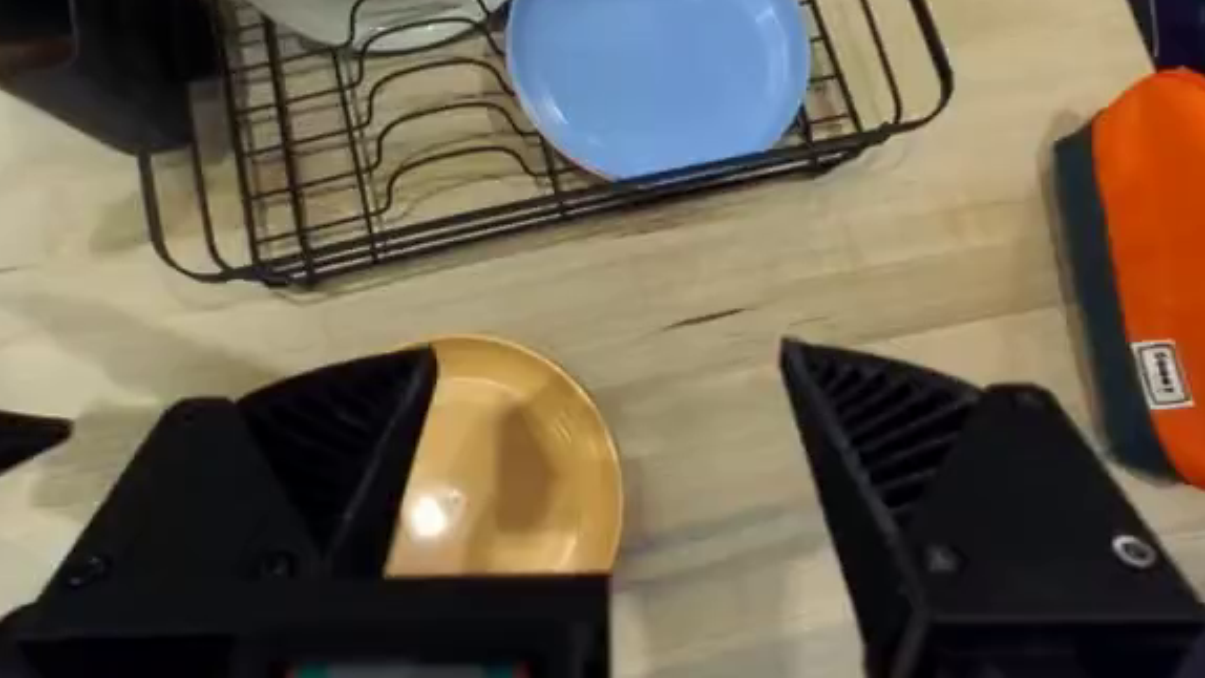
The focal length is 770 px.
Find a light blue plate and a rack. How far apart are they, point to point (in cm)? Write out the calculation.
Light blue plate: at (656, 45), depth ≈ 47.0 cm
Rack: at (544, 154), depth ≈ 46.7 cm
Offset across the image ≈ 9.6 cm
Depth offset = 47.0 - 46.7 = 0.3 cm
Total distance = √(offset across the image² + depth offset²) = √(9.6² + 0.3²) = 9.6 cm
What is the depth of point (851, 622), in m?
0.42
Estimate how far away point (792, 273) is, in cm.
46.9
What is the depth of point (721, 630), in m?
0.42
